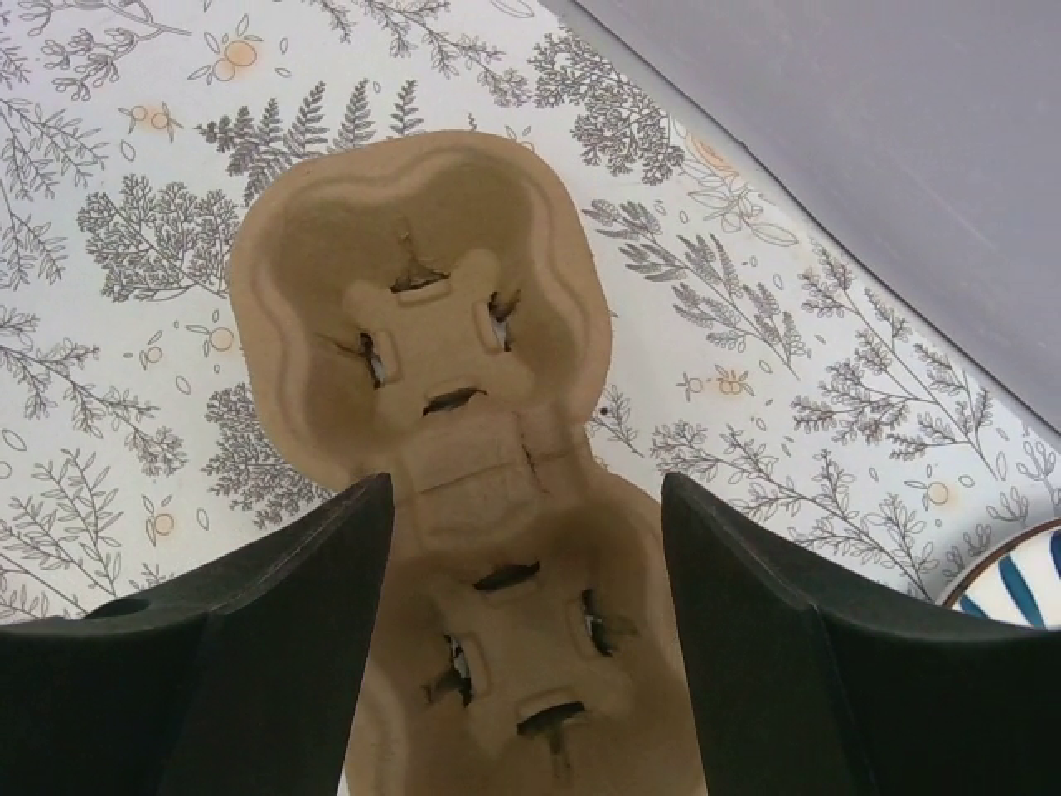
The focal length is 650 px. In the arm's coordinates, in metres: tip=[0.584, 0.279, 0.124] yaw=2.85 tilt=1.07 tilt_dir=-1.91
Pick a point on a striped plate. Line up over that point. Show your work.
Striped plate: pixel (1012, 587)
Where the gripper would land: (517, 497)
Offset right in the image: about 0.194 m
Offset up in the image: about -0.031 m
Image right, in the arm's axes = (cos(yaw), sin(yaw)) = (cos(2.85), sin(2.85)) = (-0.958, 0.287)
Image up, in the arm's axes = (-sin(yaw), cos(yaw)) = (-0.287, -0.958)
Move = offset right * image right + offset up * image up = 0.194 * (-0.958, 0.287) + (-0.031) * (-0.287, -0.958) = (-0.177, 0.085) m
Target = tip + move = (0.584, 0.279) + (-0.177, 0.085) = (0.407, 0.364) m
Length of the move = sqrt((-0.177)^2 + 0.085^2) = 0.196 m
Lined up before the move (within 0.02 m)? 0.196 >= 0.02, so no
